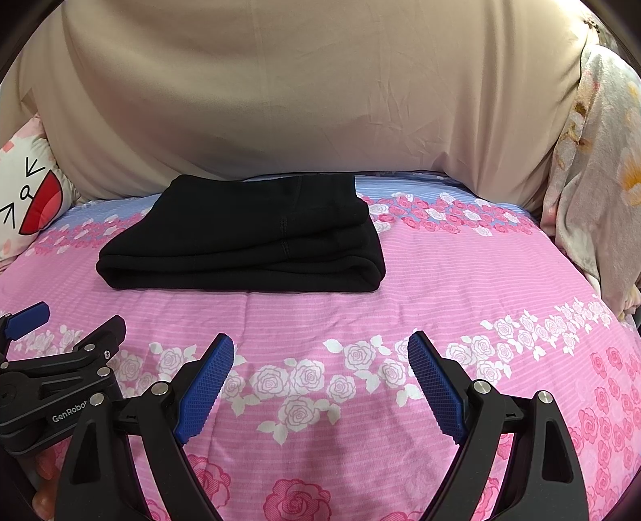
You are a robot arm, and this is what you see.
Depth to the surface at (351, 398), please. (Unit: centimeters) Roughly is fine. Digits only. 15
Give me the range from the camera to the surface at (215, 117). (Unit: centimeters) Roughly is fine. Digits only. 28
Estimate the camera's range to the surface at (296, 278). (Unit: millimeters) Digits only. 227
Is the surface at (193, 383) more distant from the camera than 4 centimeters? yes
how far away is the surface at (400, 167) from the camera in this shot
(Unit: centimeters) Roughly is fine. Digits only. 42
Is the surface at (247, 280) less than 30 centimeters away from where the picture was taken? yes
